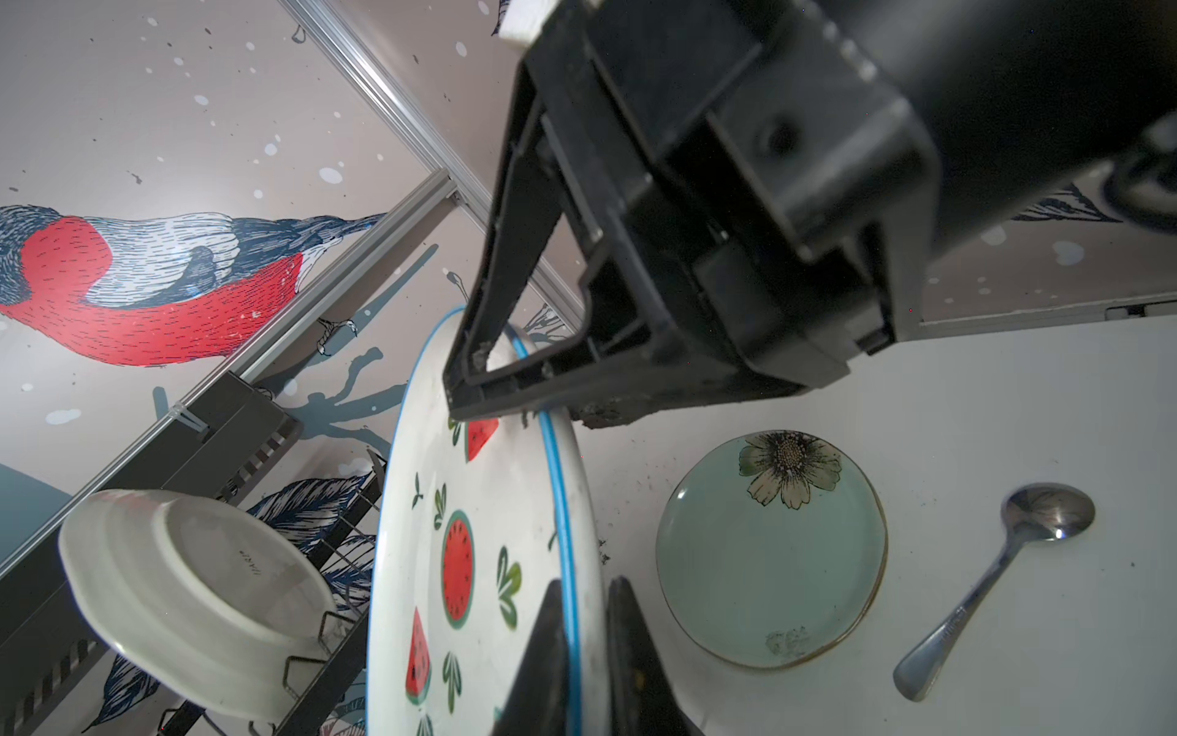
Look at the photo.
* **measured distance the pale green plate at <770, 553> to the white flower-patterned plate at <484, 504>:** 0.299 metres
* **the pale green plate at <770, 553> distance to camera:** 0.353 metres
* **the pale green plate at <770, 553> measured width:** 0.188 metres
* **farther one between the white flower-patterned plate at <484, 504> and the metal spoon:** The metal spoon
